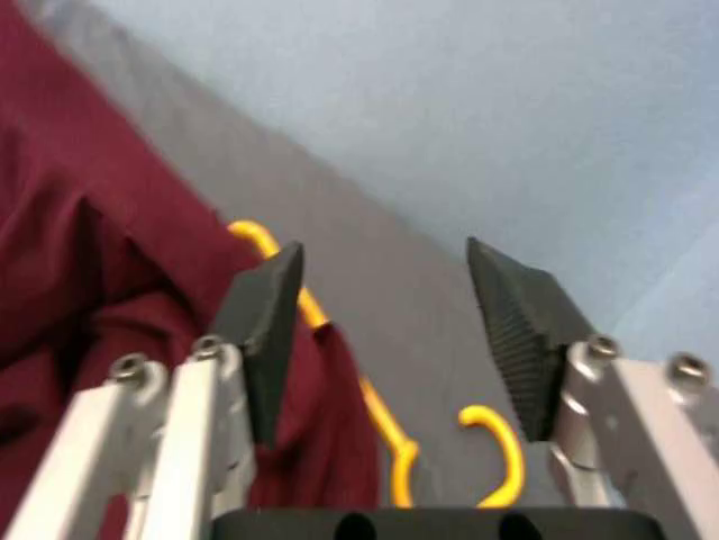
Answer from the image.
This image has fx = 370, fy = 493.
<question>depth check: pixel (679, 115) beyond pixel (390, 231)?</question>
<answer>no</answer>
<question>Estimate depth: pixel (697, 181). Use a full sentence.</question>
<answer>The camera sees pixel (697, 181) at a depth of 34.2 cm.</answer>
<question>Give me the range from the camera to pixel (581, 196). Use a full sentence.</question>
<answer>By my estimate, pixel (581, 196) is 39.3 cm from the camera.</answer>
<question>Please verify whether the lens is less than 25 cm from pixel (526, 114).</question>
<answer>no</answer>
